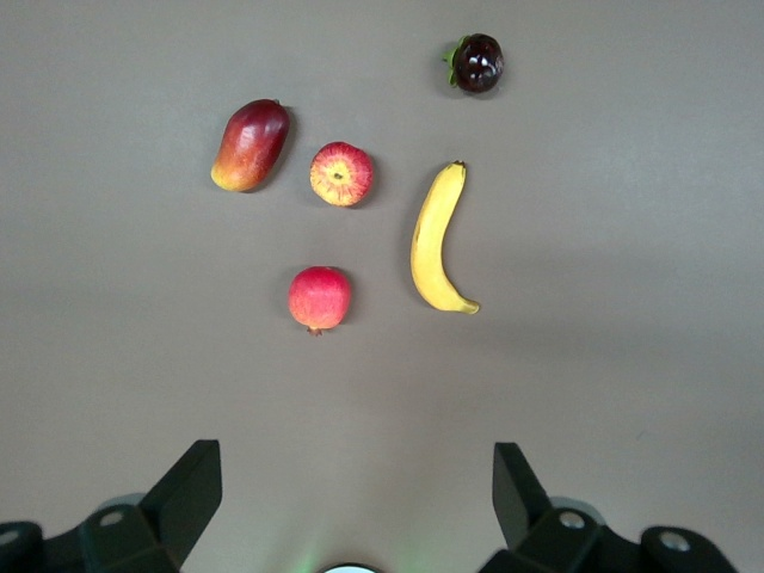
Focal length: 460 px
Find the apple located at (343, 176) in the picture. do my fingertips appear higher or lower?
lower

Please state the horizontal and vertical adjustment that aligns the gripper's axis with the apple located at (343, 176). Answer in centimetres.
left by 3.9 and up by 16.1

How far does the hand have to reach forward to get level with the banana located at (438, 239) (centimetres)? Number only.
41.0

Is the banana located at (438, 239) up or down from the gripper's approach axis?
up

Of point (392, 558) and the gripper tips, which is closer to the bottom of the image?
point (392, 558)

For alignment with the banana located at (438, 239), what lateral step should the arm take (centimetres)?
right by 7.4

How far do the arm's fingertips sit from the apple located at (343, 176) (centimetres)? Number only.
41.2

